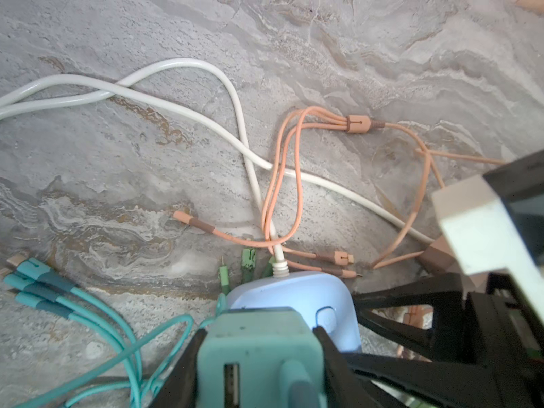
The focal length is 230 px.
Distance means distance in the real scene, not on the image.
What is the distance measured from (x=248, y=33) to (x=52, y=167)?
196 millimetres

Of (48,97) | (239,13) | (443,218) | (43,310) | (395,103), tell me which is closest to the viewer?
(443,218)

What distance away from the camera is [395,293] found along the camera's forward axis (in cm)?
16.7

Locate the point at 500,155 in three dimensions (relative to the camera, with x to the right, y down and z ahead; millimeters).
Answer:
(267, -53, 283)

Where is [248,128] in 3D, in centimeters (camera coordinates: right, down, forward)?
(-2.1, -6.2, 20.3)

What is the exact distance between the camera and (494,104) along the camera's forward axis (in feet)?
0.969

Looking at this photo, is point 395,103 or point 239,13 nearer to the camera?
point 239,13

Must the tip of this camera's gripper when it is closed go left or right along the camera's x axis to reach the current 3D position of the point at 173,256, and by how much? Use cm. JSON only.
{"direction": "left", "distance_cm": 6.9}

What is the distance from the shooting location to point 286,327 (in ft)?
0.266

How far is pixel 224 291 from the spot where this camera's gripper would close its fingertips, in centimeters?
8.4

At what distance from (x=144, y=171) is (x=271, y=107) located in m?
0.121

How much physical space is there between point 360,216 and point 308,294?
9.6cm

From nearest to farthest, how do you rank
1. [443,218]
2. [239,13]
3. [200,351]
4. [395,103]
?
[200,351]
[443,218]
[239,13]
[395,103]

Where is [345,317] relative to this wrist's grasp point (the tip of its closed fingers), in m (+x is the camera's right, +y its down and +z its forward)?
(0.057, 0.023, 0.071)

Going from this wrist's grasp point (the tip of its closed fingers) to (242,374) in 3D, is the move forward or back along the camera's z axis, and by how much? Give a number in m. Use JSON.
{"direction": "back", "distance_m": 0.024}

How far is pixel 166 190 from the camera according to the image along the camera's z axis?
0.575ft

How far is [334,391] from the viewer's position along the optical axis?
67 mm

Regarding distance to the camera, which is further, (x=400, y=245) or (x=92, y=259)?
(x=400, y=245)

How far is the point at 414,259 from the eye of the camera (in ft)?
0.744

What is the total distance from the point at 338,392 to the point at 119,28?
0.878ft

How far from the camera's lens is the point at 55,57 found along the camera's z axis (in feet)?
0.557

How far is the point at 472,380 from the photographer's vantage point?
0.345 feet

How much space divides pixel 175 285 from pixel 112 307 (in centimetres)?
4.3

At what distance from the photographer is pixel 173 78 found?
192mm

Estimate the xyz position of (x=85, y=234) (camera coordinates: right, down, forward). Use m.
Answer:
(-0.133, 0.020, 0.156)

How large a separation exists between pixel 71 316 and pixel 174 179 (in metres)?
0.109
